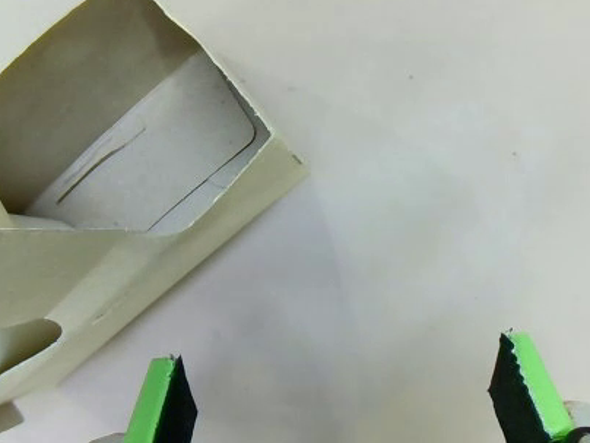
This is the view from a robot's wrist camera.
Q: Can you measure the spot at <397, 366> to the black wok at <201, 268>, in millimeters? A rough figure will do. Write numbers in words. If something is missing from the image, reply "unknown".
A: unknown
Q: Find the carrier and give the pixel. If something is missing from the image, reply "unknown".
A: <94, 183>
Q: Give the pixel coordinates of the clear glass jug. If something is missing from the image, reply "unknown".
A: unknown
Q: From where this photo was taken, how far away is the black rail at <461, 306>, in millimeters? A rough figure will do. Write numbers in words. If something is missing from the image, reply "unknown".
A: unknown
